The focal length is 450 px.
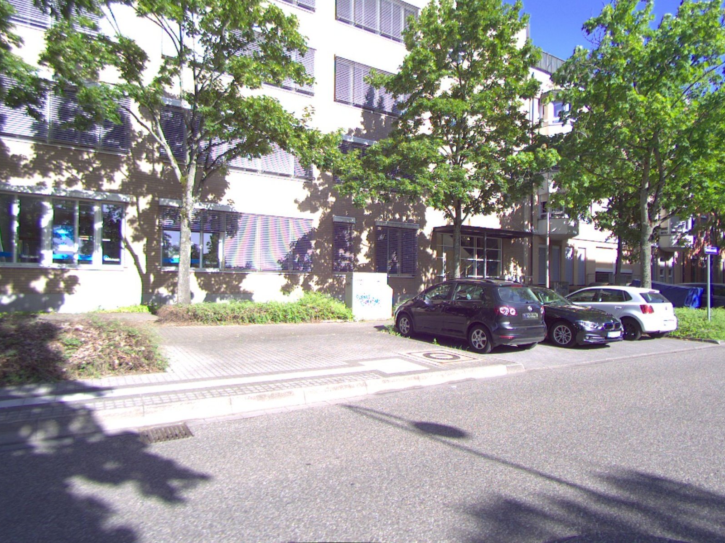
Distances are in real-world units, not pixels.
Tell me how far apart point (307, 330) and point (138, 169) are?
9822 millimetres

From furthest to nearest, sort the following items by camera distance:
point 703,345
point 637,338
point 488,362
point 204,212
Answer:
1. point 204,212
2. point 637,338
3. point 703,345
4. point 488,362

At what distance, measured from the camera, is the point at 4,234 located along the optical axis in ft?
54.6

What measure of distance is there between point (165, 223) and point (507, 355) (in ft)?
43.2

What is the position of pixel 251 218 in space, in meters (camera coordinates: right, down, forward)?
(-4.65, -2.13, 18.33)

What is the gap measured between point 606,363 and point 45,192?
1697 cm

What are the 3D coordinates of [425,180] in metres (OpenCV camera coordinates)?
(2.13, -3.00, 15.43)

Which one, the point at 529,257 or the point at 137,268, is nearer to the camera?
the point at 137,268

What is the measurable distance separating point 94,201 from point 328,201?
947 centimetres

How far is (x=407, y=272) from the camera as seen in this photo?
23077 mm

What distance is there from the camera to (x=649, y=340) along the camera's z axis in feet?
40.1

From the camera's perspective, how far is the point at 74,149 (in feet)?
48.8

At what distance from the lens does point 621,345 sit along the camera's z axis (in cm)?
1122

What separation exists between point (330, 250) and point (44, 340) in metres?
14.7

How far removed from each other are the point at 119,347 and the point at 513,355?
7.31m

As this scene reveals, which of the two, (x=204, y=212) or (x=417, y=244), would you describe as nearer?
(x=204, y=212)

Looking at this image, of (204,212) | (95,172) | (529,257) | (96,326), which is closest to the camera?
(96,326)

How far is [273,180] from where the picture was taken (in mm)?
18907

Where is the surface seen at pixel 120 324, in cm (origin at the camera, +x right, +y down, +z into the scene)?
(-376, 79, 673)

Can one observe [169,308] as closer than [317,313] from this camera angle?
Yes

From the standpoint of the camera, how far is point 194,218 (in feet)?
55.6

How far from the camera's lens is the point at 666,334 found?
13.5m

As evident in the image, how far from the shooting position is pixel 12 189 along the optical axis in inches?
552
